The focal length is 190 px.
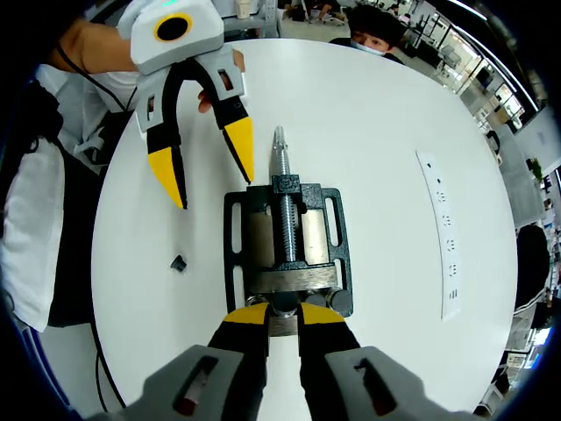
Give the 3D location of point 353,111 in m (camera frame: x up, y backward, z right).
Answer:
(0.184, -0.270, 0.123)

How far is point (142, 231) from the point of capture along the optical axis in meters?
0.195

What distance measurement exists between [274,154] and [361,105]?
0.205 meters

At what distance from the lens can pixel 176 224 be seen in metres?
0.202

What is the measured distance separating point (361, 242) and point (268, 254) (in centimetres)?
11.4

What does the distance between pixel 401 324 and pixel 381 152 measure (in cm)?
25.4

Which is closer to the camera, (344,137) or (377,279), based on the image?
(377,279)

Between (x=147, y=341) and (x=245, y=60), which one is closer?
(x=147, y=341)

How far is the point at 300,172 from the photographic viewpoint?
22.9 centimetres

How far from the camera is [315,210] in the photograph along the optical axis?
190mm

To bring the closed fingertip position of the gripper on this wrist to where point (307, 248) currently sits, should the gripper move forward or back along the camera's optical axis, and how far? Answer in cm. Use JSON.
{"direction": "forward", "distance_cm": 5.2}

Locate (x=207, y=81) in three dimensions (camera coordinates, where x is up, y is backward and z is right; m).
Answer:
(0.111, -0.112, -0.062)

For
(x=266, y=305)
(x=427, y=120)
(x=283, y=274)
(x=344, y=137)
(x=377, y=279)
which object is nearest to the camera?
(x=266, y=305)

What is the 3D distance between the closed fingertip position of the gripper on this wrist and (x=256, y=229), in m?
0.081

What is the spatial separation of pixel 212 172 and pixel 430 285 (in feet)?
1.143

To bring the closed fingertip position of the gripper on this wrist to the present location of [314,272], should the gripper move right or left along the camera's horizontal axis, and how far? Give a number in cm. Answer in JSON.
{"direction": "right", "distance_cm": 2.3}

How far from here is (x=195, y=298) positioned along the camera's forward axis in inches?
7.07

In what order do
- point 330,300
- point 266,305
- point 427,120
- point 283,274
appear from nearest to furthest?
point 266,305
point 330,300
point 283,274
point 427,120

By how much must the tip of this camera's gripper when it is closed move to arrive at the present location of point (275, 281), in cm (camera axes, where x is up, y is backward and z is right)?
(0.7, -2.5, -1.1)

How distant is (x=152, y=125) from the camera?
10.6 centimetres

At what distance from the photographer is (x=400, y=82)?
334 millimetres

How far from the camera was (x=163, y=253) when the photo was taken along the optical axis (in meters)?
0.190

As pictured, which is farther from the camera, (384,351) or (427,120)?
(427,120)

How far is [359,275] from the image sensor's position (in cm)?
19.7

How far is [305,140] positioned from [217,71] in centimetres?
15.8

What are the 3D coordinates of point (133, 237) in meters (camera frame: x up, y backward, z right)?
(-0.028, -0.192, -0.205)

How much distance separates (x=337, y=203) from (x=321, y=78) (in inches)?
10.97
